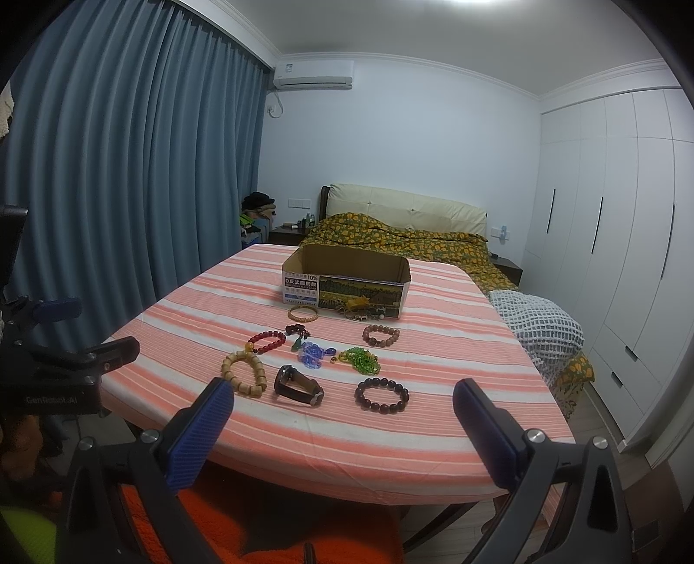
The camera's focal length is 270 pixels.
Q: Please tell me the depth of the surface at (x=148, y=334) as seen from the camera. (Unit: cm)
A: 44.1 cm
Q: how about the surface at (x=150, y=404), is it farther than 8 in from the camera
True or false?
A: true
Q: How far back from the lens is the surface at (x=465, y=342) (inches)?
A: 20.7 in
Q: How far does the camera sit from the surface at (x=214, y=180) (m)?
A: 1.817 m
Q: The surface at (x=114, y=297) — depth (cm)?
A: 111.0 cm
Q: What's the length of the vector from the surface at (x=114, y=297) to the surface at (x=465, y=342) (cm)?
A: 166.9 cm
